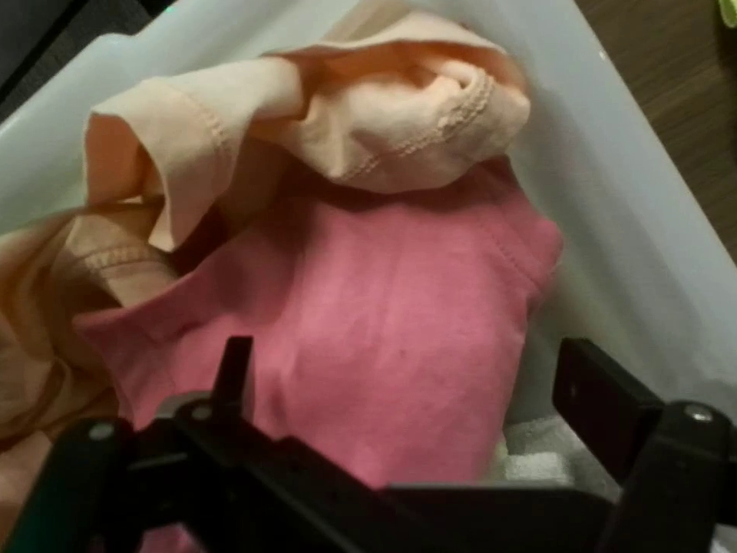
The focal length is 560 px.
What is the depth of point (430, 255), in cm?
16.5
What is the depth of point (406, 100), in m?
0.15
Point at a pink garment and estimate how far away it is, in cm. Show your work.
Position in the image: (378, 286)
Endpoints: (107, 366), (528, 314)
Apparent size = sqrt((528 - 107)^2 + (366 - 314)^2) = 424 px
Actual size: about 13.4 cm
Distance = focal length * actual size / apparent size = 560 * 13.4 / 424 = 17.7 cm
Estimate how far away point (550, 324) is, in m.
0.24
